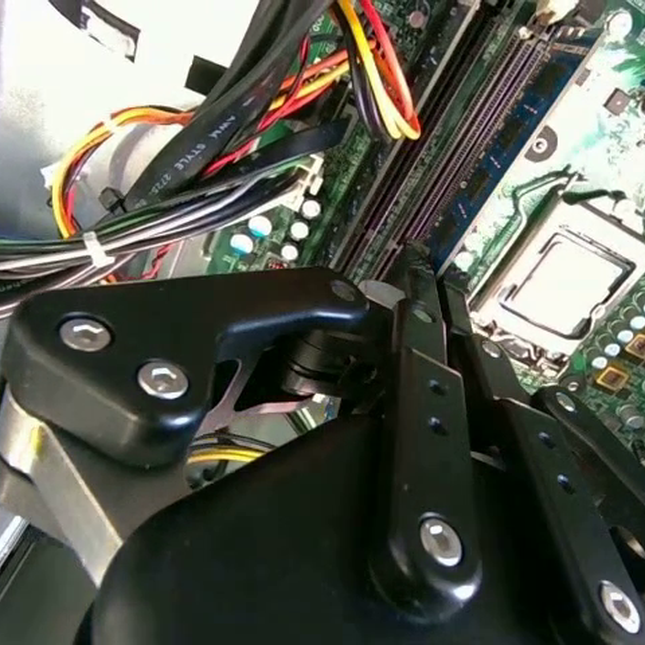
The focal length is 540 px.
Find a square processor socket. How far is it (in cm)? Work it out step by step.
Pixel: (578, 262)
Opposite edges: (515, 336), (614, 218)
Size in pixels = √((614 - 515)² + (336 - 218)²) = 154 px
Physical size ≈ 5.5 cm
Distance = focal length × physical size / size in pixels = 540 × 5.5 / 154 = 19.3 cm
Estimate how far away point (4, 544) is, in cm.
12.4
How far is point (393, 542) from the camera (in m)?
0.061
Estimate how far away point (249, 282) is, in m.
0.100
